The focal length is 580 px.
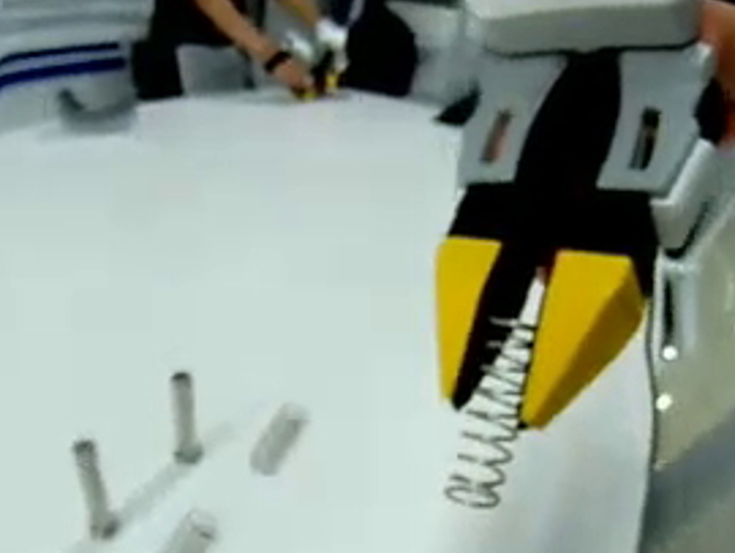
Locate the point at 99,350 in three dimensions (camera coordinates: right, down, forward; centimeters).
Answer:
(-20.0, 5.0, 39.6)

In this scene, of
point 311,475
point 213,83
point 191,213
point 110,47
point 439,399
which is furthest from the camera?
point 110,47

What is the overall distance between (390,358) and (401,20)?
2.31 m

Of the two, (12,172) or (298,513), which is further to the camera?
(12,172)

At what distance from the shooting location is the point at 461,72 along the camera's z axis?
240.8 cm

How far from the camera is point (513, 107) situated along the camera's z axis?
0.19 meters

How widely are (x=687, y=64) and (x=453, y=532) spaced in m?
0.26

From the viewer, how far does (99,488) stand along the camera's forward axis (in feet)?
0.78

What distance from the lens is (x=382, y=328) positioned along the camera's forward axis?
485 millimetres

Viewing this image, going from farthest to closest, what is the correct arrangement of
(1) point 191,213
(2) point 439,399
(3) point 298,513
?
1. (1) point 191,213
2. (2) point 439,399
3. (3) point 298,513

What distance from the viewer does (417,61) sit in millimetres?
2414

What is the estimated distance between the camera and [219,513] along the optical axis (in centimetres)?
28.1

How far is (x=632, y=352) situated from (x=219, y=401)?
0.38 m

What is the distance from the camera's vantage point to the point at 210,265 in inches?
21.44

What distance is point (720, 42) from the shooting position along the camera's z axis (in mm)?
170

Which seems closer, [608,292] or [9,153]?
[608,292]

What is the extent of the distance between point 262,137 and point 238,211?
420 millimetres

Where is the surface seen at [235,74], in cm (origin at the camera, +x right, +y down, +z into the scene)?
(-39.0, -60.6, 162.2)

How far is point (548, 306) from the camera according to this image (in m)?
0.14

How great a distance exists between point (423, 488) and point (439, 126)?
1.30 meters

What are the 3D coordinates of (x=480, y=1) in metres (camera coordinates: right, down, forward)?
(0.037, -0.094, 0.179)

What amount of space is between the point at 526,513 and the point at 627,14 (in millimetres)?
271

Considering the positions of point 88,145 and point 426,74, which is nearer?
point 88,145
